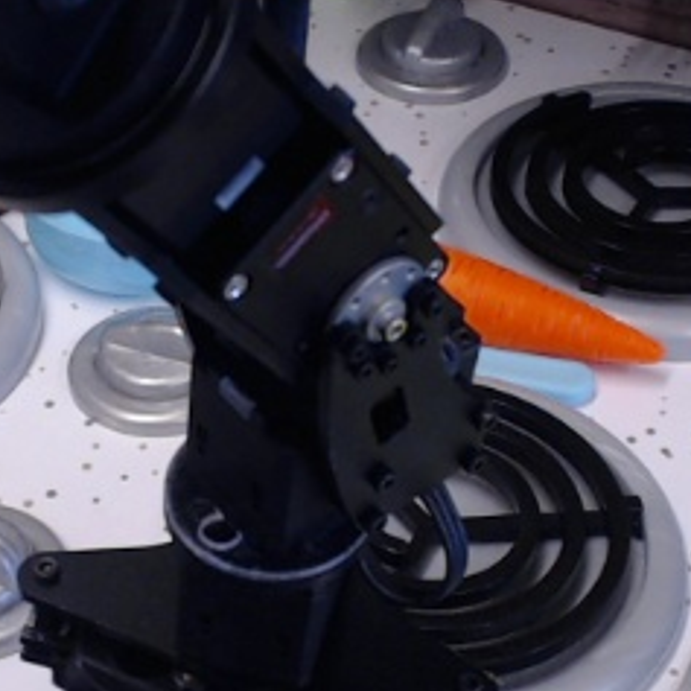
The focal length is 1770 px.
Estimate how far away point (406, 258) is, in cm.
27.2
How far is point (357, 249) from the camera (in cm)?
26.1
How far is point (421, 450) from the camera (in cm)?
30.9
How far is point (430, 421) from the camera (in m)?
0.304
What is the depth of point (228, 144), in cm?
23.6
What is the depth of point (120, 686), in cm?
37.5
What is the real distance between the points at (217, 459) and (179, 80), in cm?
12.1
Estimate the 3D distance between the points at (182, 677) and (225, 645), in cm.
2.9
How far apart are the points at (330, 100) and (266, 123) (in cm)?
0.9
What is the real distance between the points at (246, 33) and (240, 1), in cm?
0.4
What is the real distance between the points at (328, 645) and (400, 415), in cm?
7.9
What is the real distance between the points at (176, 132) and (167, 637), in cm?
17.3
